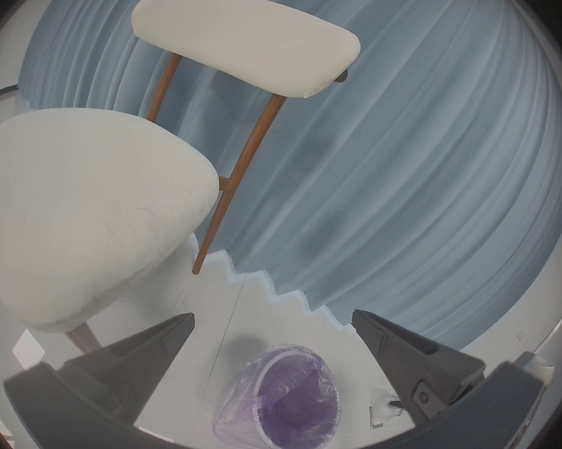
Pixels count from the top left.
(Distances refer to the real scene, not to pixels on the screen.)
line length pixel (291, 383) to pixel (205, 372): 26.2 cm
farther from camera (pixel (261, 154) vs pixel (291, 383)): pixel (261, 154)
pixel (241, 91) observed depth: 38.9 cm
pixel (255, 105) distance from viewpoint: 42.6 cm
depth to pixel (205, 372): 34.1 cm
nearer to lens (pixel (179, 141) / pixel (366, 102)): pixel (179, 141)
